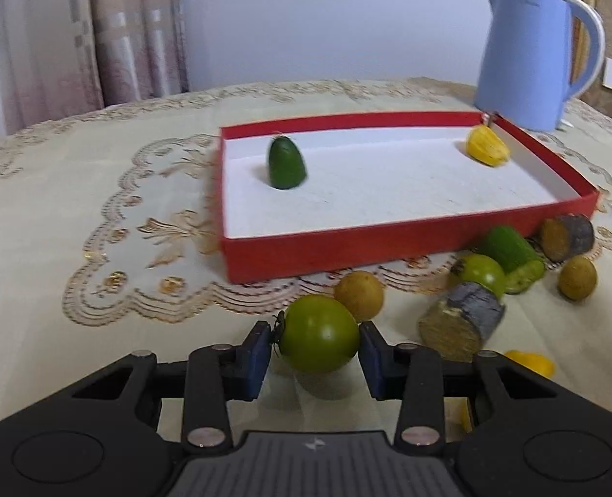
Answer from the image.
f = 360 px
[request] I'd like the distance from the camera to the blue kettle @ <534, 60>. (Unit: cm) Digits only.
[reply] 40.9
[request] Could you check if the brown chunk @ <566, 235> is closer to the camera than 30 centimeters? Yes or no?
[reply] yes
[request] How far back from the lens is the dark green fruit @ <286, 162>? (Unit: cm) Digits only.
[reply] 29.0
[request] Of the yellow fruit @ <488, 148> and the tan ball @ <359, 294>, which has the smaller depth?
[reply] tan ball
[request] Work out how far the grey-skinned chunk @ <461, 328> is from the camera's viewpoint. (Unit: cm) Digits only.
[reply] 15.8
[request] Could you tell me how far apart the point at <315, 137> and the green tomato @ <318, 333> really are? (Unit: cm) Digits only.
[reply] 27.1
